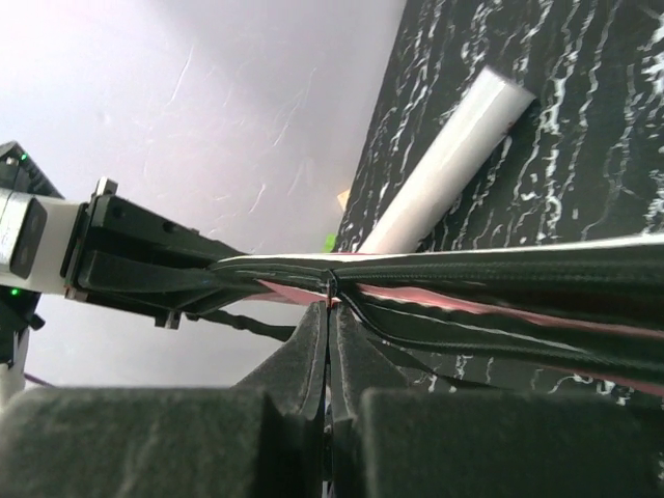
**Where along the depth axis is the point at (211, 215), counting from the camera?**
0.791 metres

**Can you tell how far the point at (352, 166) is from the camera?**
0.884 metres

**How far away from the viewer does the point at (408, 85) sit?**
0.739 metres

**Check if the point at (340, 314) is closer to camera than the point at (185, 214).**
Yes

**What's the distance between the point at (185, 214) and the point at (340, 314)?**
0.697 metres

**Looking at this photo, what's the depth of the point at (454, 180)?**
0.528 metres

